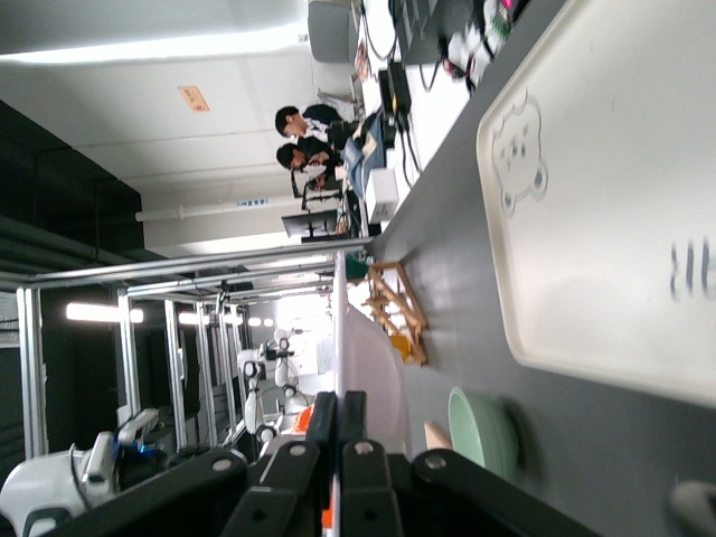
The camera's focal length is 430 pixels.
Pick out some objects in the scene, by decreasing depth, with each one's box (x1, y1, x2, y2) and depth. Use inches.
1. wooden rack: [364, 262, 427, 366]; 45.0 in
2. white box: [365, 168, 398, 224]; 44.7 in
3. black power adapter: [387, 62, 412, 120]; 35.5 in
4. light green bowl: [449, 387, 519, 479]; 19.2 in
5. white rectangular tray: [477, 0, 716, 406]; 12.1 in

